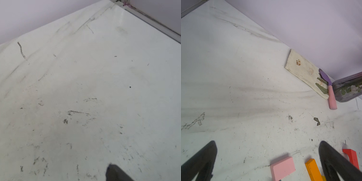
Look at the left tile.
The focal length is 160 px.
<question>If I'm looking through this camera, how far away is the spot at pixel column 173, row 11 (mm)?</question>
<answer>449 mm</answer>
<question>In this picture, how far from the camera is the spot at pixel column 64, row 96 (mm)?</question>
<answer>298 mm</answer>
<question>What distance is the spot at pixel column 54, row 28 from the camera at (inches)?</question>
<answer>16.3 in</answer>
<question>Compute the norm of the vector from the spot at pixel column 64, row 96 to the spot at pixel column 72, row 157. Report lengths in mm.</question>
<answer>99 mm</answer>
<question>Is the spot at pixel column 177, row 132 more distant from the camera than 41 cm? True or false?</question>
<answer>false</answer>
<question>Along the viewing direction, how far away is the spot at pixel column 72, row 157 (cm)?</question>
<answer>24.1 cm</answer>
